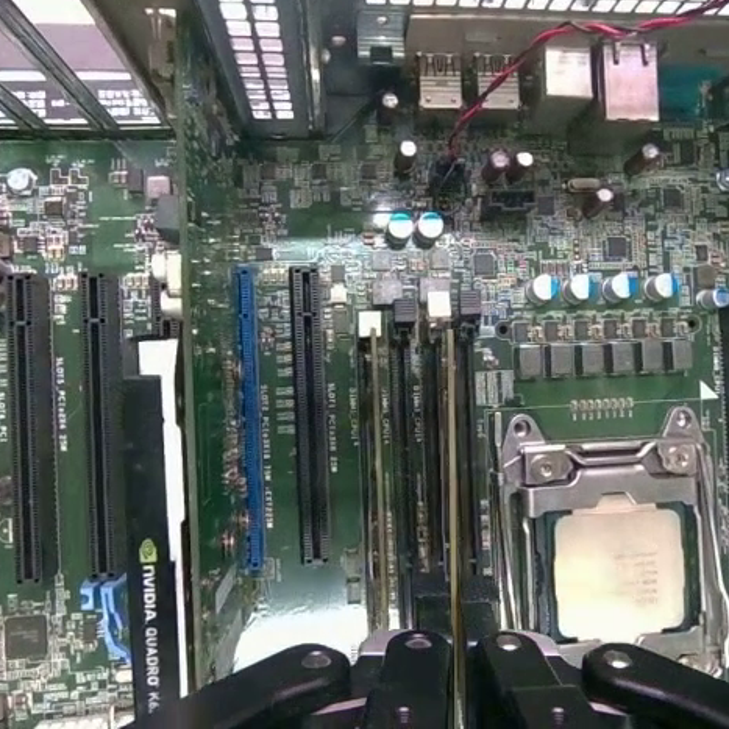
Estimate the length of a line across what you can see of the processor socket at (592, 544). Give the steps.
Actual size ≈ 7.5 cm
Endpoints: (496, 548), (718, 540)
Size in the image = √((718 − 496)² + (548 − 540)²) = 222 px
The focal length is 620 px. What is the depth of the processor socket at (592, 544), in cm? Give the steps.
Distance = focal length × actual size ÷ size in the image = 620 × 7.5 ÷ 222 = 20.9 cm
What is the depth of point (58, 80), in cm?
15.5
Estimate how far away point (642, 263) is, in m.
0.21
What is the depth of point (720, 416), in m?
0.21
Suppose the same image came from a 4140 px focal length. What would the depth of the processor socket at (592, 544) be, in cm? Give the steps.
Distance = focal length × actual size ÷ size in the image = 4140 × 7.5 ÷ 222 = 139.9 cm
